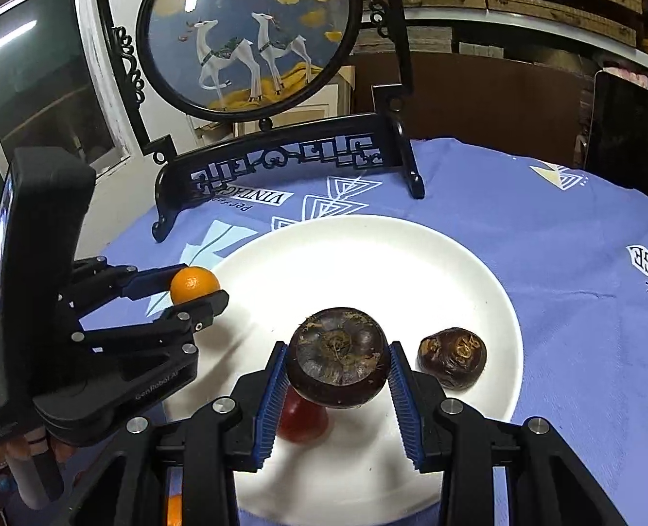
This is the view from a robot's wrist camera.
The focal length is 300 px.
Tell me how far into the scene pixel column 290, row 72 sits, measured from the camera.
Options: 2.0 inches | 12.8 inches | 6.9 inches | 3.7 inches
12.8 inches
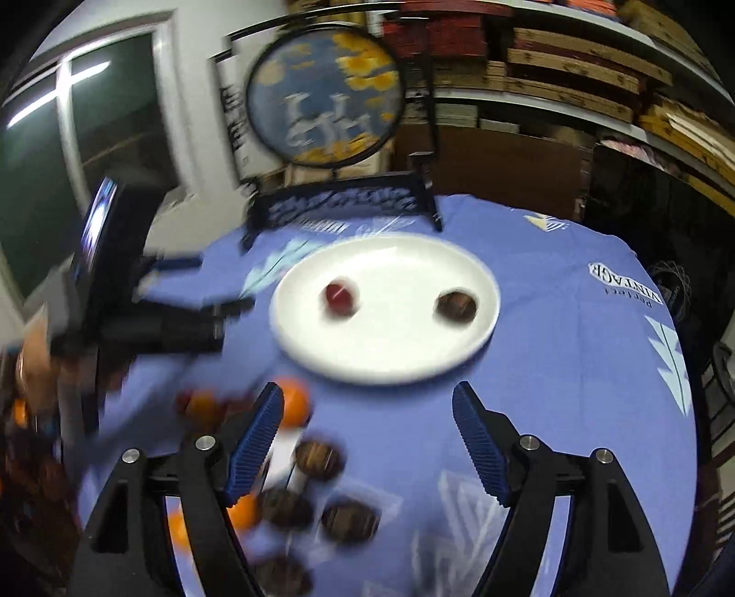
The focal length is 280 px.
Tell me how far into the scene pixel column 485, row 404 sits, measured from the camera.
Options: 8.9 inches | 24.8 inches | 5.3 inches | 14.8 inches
8.9 inches
